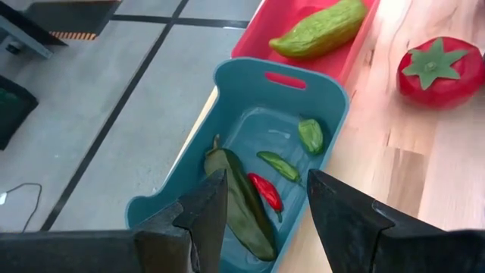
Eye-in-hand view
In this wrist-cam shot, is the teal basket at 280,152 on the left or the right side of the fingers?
right

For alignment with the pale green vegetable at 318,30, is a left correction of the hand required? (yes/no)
no

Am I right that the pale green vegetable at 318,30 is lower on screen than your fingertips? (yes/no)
no

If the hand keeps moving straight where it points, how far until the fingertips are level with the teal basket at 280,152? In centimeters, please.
16.5

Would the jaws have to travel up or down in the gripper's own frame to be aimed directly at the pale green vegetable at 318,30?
up

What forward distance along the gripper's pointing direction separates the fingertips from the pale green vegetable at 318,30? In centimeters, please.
22.1

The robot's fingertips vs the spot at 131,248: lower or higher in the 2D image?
higher

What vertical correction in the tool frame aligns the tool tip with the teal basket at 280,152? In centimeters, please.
5.5 down

